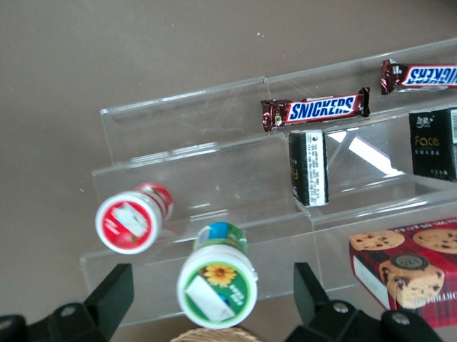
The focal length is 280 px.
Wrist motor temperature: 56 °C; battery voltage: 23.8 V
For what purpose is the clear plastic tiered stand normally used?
Displaying or organizing small items

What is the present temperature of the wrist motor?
The wrist motor temperature is 56 °C.

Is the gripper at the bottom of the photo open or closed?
Open

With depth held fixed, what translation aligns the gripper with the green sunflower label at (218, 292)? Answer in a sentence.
That's 0.000 meters right and 0.031 meters down.

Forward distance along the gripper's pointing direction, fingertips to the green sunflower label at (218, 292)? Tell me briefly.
About 0.024 meters, forward only.

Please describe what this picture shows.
The picture shows a clear plastic tiered stand holding Snickers bars, small black boxes and white-capped containers, with a red cookie box to the right and dark gripper fingers along the bottom edge.

